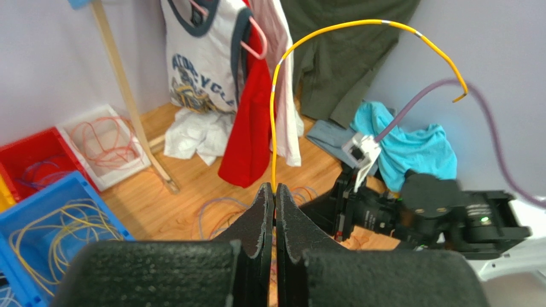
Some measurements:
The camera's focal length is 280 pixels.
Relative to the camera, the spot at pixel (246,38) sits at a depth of 35.9 centimetres.
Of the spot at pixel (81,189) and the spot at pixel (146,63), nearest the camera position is the spot at pixel (81,189).
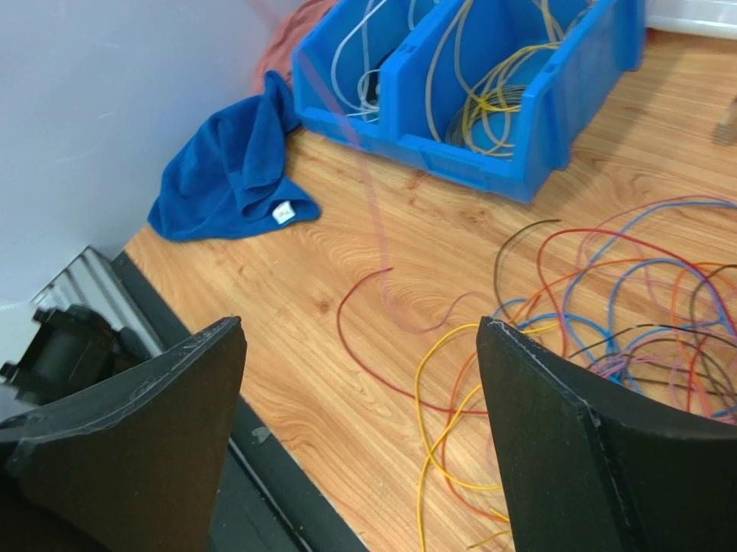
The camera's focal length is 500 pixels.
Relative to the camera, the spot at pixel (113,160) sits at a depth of 68.7 centimetres.
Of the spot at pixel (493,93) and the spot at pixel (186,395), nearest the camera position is the spot at pixel (186,395).
